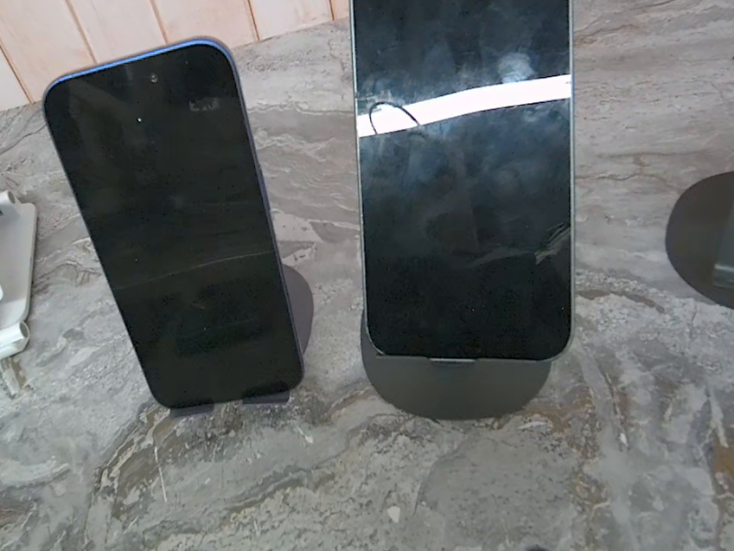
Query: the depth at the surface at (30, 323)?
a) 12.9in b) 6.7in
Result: a
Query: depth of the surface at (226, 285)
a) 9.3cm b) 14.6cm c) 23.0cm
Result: c
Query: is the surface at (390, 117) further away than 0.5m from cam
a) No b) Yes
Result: a
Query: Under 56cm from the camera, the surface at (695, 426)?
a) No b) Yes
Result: b
